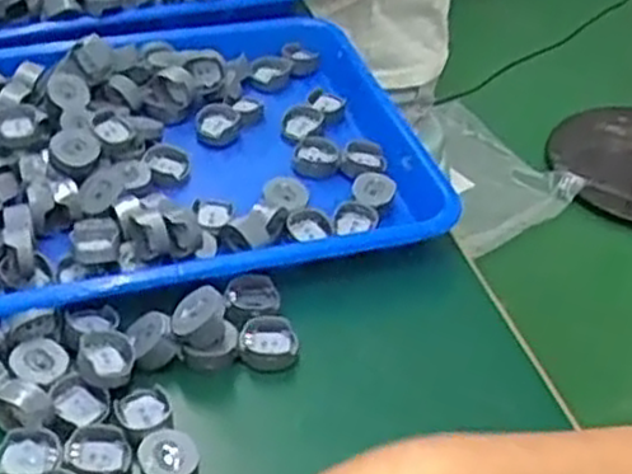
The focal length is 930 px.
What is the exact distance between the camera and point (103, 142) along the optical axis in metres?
0.544

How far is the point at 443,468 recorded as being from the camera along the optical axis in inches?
12.62

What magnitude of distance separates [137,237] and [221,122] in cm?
12.4

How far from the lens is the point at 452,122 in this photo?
1.781 meters

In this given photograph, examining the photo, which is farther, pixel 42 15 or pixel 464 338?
pixel 42 15

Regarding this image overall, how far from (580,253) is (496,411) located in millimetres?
1214

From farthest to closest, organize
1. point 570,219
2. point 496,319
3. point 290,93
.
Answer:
point 570,219 → point 290,93 → point 496,319

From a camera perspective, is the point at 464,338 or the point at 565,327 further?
the point at 565,327

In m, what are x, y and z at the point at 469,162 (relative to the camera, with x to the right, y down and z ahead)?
(0.289, -0.141, 1.748)

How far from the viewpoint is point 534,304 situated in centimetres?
161.2

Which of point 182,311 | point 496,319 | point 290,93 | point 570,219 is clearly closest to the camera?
point 182,311

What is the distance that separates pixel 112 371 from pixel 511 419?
0.639 ft

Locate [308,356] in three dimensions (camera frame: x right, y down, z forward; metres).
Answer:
(-0.004, 0.061, 0.476)

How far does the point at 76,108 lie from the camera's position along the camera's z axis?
56.6 centimetres

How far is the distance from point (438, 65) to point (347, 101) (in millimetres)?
445

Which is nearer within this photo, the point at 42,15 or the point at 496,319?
the point at 496,319

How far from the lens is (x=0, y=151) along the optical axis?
538 mm

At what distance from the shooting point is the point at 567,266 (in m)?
1.612

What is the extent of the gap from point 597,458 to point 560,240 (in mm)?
1291

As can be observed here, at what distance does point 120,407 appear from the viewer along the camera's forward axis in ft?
1.426

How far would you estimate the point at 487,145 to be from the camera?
68.85 inches

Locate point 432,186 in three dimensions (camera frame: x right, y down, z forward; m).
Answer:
(0.069, -0.030, 0.552)

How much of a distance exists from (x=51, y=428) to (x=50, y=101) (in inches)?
9.25
